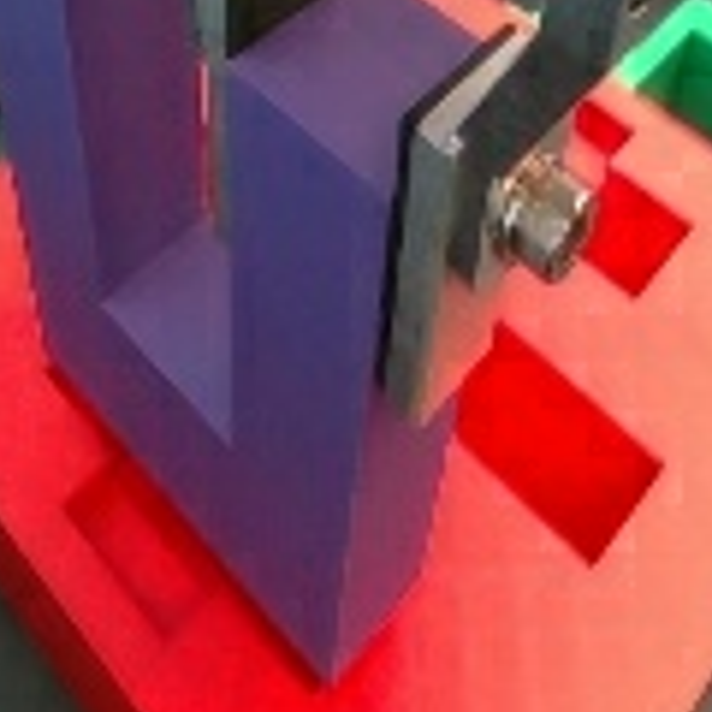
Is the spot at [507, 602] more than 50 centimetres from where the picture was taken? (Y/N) N
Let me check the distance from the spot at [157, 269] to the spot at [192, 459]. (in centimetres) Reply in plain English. 3.4 centimetres or so.
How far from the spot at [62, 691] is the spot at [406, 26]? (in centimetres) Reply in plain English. Roughly 18.2 centimetres in a straight line.
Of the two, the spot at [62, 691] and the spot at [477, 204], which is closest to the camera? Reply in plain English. It's the spot at [477, 204].
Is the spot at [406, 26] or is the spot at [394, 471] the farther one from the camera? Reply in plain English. The more distant is the spot at [394, 471].
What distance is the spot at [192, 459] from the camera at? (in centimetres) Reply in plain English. 20.4 centimetres from the camera.
